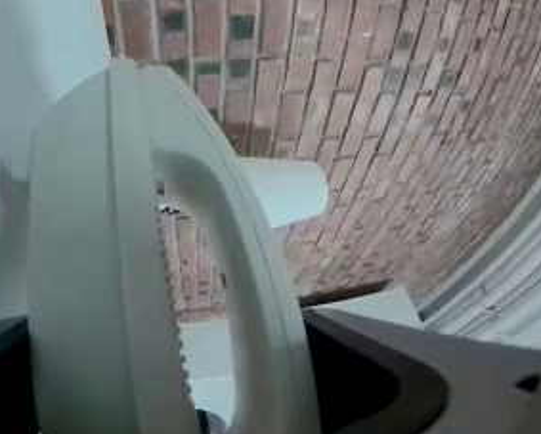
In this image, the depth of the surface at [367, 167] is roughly 795mm.
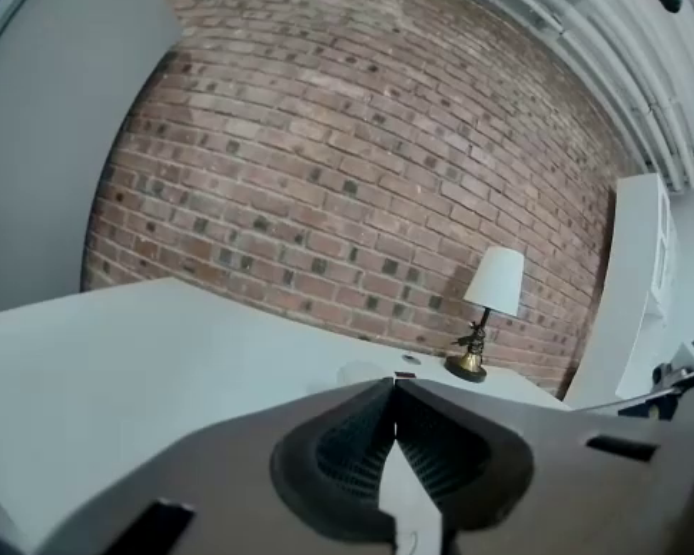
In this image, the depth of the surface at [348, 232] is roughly 581mm.
